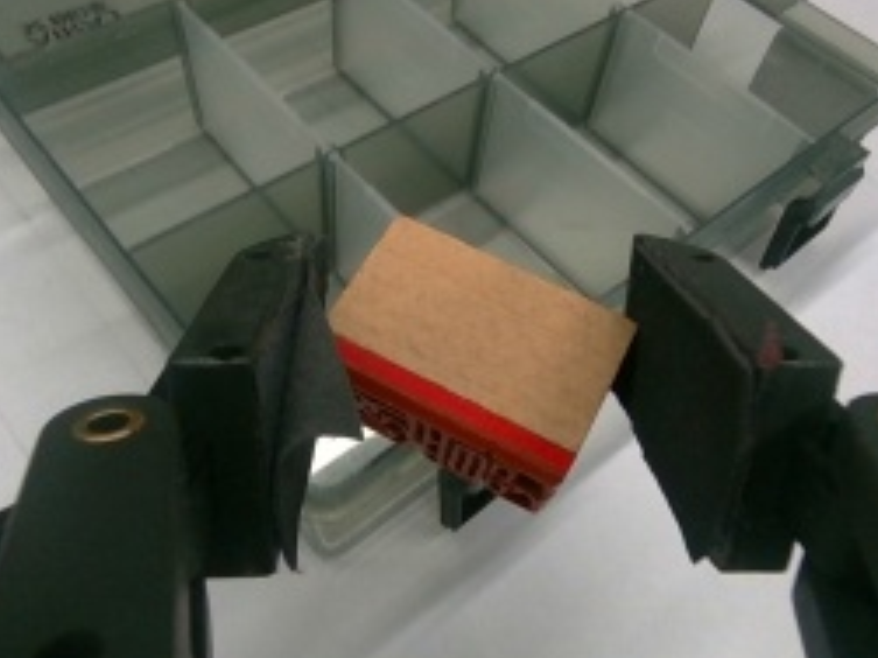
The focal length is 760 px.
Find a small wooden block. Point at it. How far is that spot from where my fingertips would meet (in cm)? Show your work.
Where the fingertips would meet: pixel (468, 314), depth ≈ 10.8 cm
Small wooden block: pixel (480, 351), depth ≈ 10.0 cm
Forward = object depth - fingertip depth = 10.0 - 10.8 = -0.8 cm
Right of the fingertips ≈ 0.1 cm
Down from the fingertips ≈ 0.5 cm
Straight-line distance = sqrt(forward^2 + right^2 + down^2) = sqrt((-0.8)^2 + 0.1^2 + 0.5^2) = 0.9 cm
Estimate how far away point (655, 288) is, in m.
0.10
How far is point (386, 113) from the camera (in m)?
0.23
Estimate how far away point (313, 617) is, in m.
0.15
